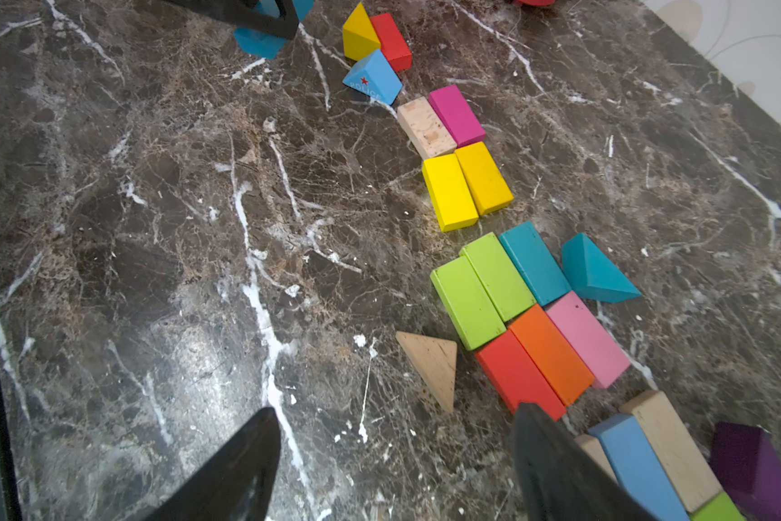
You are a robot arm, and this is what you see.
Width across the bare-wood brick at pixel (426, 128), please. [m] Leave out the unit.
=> 0.03
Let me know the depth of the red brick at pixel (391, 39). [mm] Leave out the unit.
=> 310
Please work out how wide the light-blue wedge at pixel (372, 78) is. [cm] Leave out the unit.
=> 5
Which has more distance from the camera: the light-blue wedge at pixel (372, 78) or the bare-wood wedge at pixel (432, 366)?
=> light-blue wedge
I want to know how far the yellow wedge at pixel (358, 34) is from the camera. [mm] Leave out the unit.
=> 290
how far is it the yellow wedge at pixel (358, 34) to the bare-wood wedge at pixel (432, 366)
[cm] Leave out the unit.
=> 28
